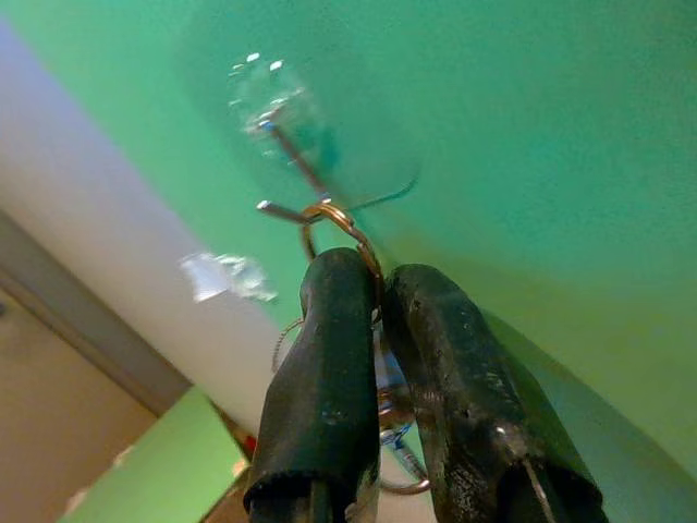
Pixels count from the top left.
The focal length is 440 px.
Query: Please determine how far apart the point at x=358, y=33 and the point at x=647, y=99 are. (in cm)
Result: Approx. 4.2 cm
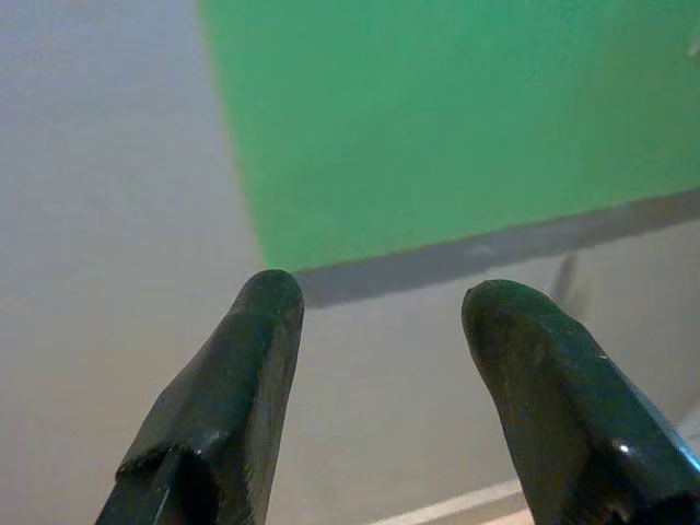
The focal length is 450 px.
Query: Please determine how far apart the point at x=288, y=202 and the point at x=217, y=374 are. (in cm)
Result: Approx. 21.7 cm
